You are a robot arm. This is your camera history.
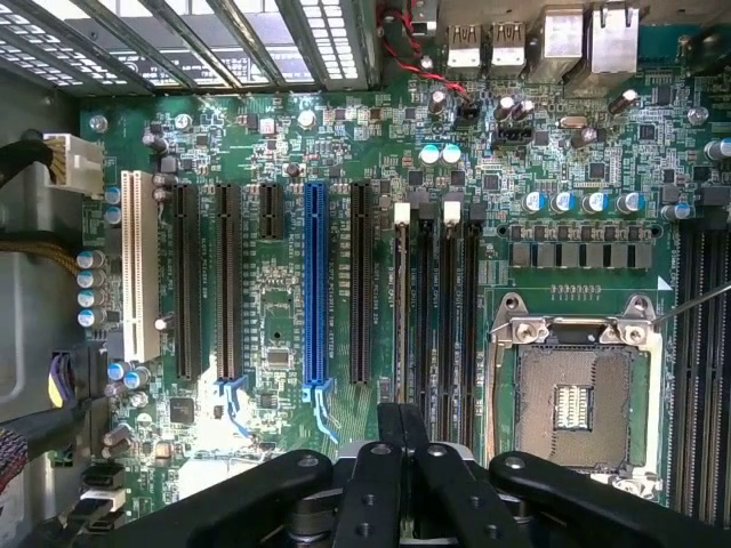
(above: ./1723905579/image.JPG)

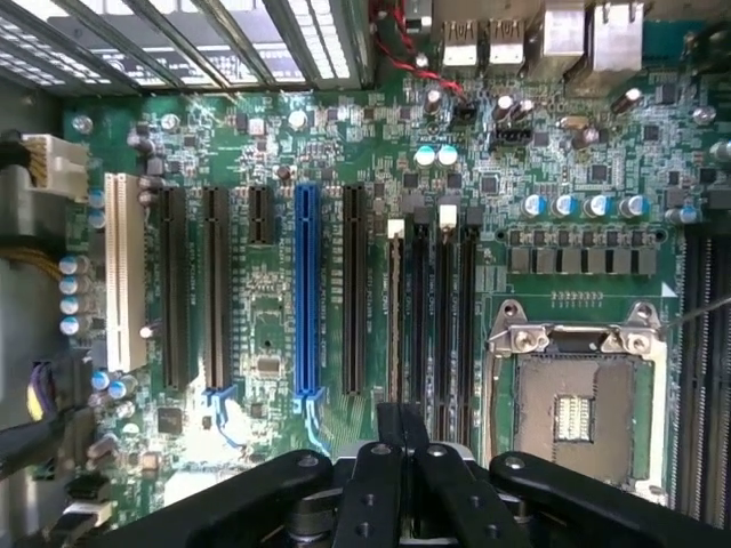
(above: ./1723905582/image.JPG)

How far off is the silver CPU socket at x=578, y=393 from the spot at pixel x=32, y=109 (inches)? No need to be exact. Roughly 11 inches
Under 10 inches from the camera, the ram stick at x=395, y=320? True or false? True
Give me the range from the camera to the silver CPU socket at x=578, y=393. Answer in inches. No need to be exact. Roughly 8 inches
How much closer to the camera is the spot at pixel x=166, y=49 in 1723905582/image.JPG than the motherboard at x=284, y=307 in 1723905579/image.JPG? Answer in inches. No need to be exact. 2 inches
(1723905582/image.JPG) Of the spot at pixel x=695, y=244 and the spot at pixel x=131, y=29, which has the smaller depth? The spot at pixel x=131, y=29
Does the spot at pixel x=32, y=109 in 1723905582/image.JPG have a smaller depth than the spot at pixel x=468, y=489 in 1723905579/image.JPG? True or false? False
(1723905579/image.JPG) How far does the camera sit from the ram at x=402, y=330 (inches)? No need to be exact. Roughly 8 inches
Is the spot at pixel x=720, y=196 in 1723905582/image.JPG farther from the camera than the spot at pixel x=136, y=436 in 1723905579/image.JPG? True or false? False
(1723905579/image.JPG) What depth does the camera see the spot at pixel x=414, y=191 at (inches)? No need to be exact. Roughly 8 inches
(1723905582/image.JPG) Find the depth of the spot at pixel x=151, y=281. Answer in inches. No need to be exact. Roughly 8 inches
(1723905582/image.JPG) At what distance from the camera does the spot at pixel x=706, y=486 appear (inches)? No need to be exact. Roughly 8 inches
